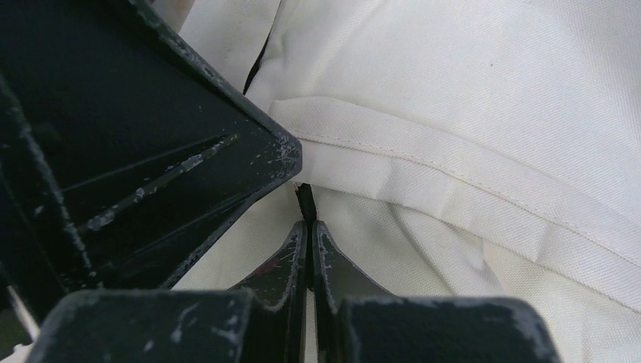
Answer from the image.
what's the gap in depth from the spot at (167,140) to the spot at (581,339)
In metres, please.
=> 0.065
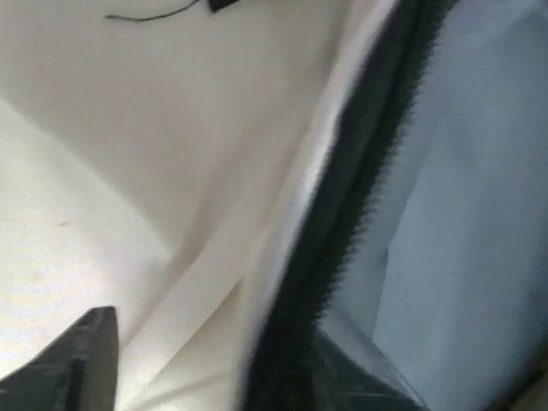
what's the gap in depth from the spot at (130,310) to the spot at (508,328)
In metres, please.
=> 0.091
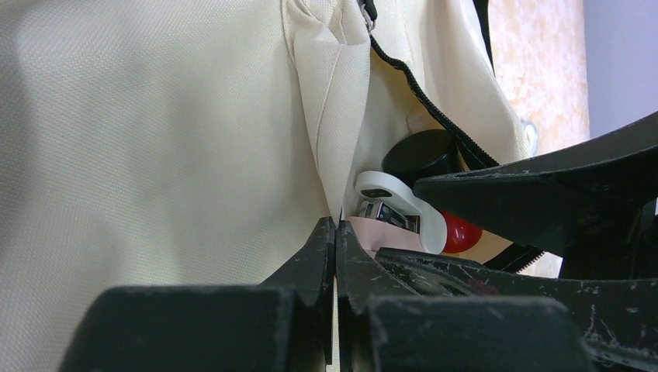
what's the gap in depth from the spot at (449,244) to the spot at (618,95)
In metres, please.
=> 0.427
